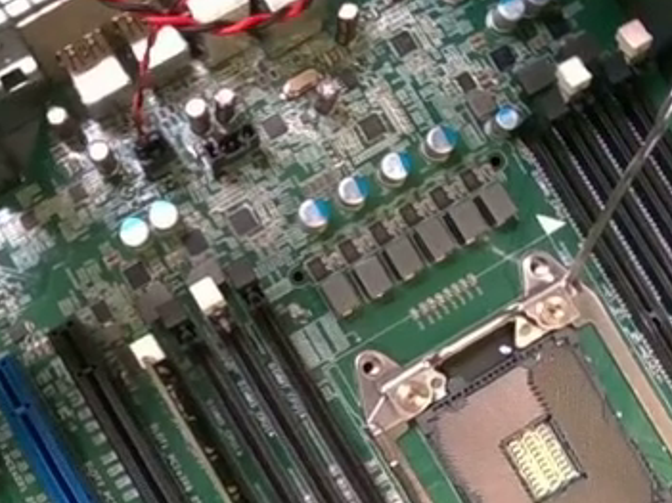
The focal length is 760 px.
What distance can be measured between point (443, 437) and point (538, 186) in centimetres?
7.8

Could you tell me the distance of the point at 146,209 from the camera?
21.4 centimetres

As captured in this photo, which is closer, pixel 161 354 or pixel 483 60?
pixel 161 354

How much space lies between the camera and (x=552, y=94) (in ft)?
0.69

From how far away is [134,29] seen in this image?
206 millimetres

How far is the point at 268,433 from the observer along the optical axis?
207mm

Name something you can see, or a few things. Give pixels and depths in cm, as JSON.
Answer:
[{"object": "CPU socket", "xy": [537, 459], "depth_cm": 21.4}]

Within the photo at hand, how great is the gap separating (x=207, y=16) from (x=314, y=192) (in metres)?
0.06

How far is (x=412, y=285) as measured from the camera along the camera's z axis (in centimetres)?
21.8

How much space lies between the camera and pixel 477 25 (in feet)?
0.77

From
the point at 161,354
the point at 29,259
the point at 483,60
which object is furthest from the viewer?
the point at 483,60

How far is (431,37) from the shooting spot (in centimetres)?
23.2

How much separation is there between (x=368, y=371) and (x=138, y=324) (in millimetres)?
67

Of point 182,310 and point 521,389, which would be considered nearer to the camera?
point 182,310

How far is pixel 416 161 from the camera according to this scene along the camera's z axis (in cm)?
22.5

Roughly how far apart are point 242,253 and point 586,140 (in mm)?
104

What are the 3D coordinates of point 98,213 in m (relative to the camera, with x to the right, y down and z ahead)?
(-0.068, -0.011, 0.213)

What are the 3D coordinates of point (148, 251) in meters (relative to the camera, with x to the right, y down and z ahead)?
(-0.053, 0.000, 0.212)
